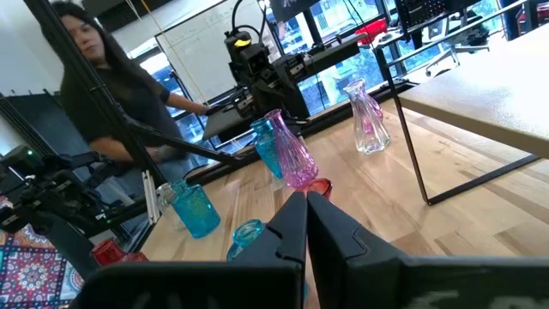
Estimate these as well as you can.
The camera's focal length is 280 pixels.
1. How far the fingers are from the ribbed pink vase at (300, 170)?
That's about 42.5 cm.
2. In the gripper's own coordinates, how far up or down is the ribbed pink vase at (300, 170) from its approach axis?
Move the gripper 15.8 cm down.
